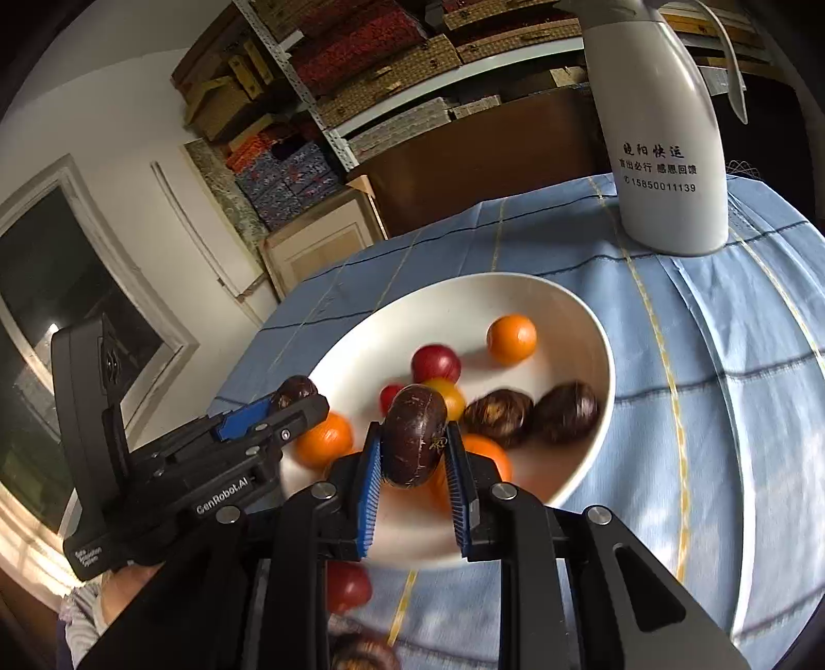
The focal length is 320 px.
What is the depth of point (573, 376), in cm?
19.1
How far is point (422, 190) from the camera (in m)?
1.038
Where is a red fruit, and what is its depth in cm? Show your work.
Location: (433, 361)
Opposite edges: (411, 363), (460, 363)
Apparent size = 460 - 411 = 49 px
Real size ≈ 3.6 cm
Depth = focal length × real size / apparent size = 320 × 3.6 / 49 = 23.5 cm
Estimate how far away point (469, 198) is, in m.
1.009
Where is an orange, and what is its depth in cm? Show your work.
Location: (511, 336)
Opposite edges: (488, 350), (534, 327)
Apparent size = √((534 - 488)² + (350 - 327)²) = 51 px
Real size ≈ 3.7 cm
Depth = focal length × real size / apparent size = 320 × 3.7 / 51 = 23.2 cm
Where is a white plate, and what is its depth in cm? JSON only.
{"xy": [454, 313], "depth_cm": 30.2}
